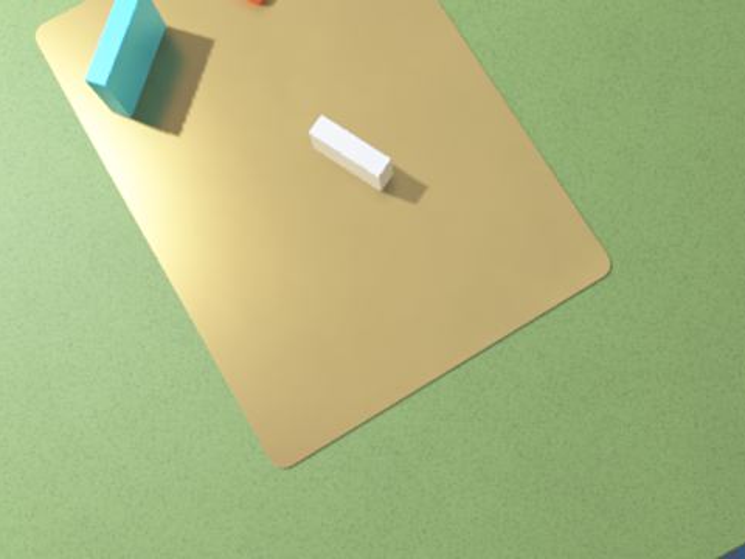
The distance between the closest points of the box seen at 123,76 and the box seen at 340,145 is 14.3 cm.
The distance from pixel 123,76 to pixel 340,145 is 16.9 cm.
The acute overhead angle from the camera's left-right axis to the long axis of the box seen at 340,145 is 34 degrees.
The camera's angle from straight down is 12 degrees.
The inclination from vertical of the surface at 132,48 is 0 degrees.
